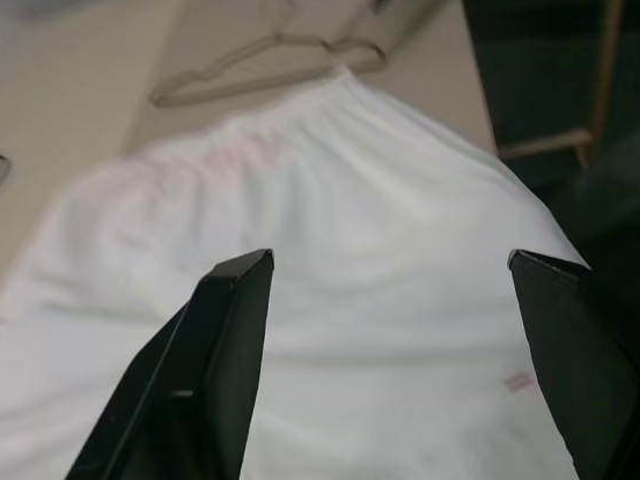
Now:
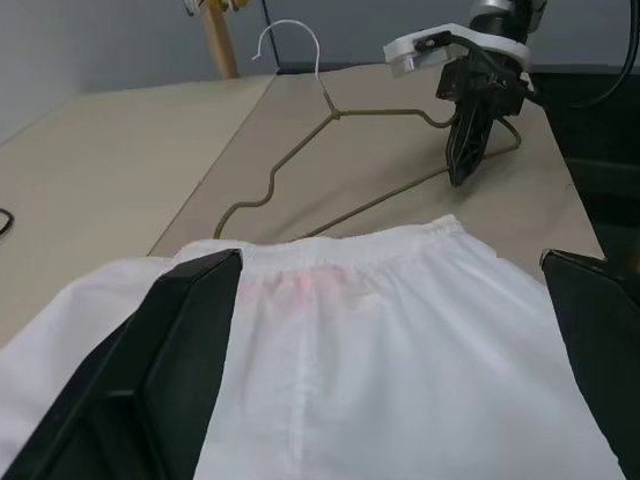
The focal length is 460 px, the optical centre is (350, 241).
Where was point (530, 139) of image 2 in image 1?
out of view
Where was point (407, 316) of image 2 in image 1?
[312, 162]
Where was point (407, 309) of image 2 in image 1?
[312, 156]
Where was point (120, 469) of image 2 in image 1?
on the gripper
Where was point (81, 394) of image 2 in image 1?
on the gripper
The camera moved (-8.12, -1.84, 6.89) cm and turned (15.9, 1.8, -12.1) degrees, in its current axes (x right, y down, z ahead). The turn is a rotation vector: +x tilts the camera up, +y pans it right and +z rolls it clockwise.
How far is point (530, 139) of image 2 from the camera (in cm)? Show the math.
Match in image 1: out of view, so can't triangulate
Depth by eye: about 50.3 cm
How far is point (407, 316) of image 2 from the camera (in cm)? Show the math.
Match in image 1: (312, 162)
Lens distortion: small
With the camera's turn undone = (312, 162) rotated by (-15.9, -1.8, 12.1) degrees = (302, 282)
Parallax in x = 302 - 407 = -105 px
Pixels from centre = 302 - 350 = -48 px
Depth = (focal length * move right - pixels from centre * move ahead) / parallax = (460 * (-8.12) - (-48) * 6.89) / (-105) = (-3735.2 - (-330.72)) / (-105) = -3404.48 / (-105) = 32.4 cm
